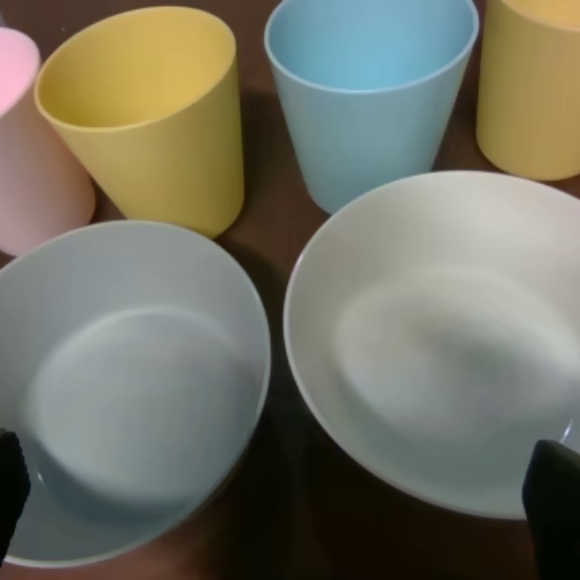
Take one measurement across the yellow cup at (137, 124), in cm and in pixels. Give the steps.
True size: about 6.9 cm
Opposite edges: (59, 130), (239, 118)
Size in the image = sqrt((239 - 59)^2 + (130 - 118)^2) = 180 px
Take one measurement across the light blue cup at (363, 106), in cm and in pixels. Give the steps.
True size: about 6.3 cm
Opposite edges: (282, 106), (451, 106)
Size in the image = 451 - 282 = 169 px
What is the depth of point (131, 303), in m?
0.233
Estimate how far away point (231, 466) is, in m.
0.157
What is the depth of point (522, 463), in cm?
17.6
